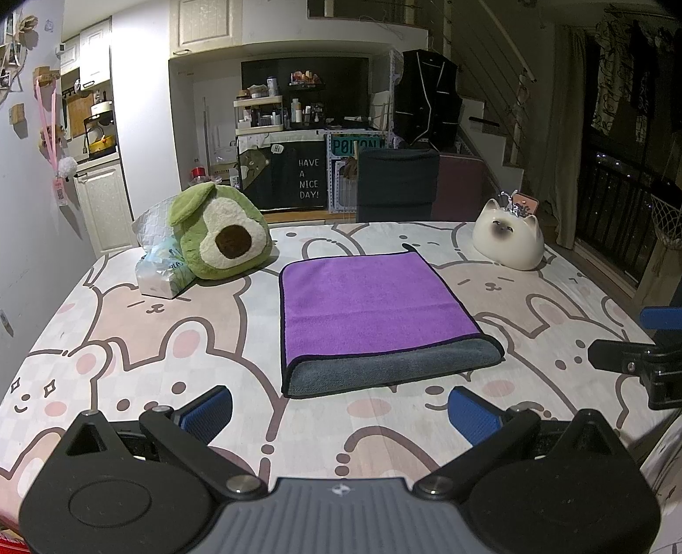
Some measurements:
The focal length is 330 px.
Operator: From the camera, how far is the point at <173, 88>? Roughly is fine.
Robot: 1.7m
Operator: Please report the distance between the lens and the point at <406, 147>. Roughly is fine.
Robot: 2.0m
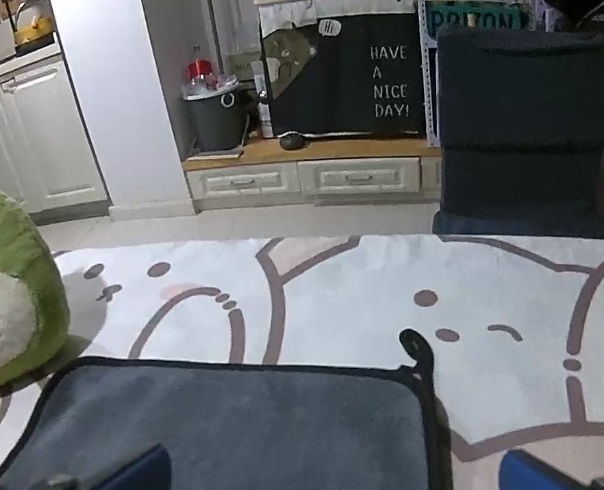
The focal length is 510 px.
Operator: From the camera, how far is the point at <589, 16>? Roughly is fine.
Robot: 1.4m
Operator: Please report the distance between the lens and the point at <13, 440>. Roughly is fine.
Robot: 0.3m
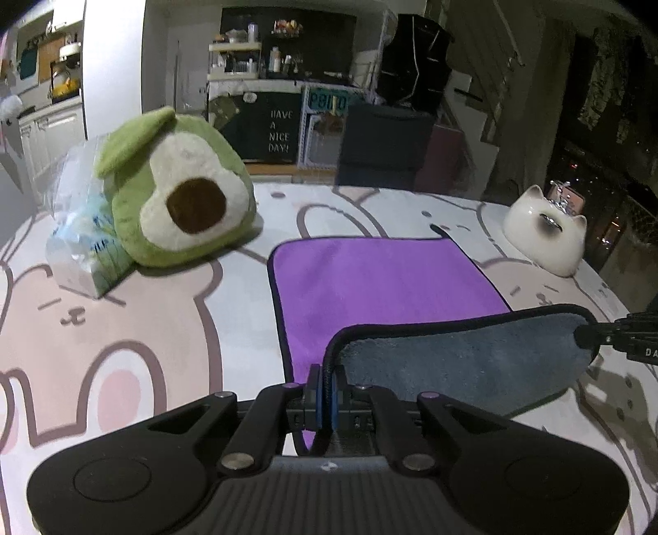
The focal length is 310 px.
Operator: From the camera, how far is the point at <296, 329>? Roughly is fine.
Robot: 0.3m
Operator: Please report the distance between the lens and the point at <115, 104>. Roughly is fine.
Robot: 1.2m
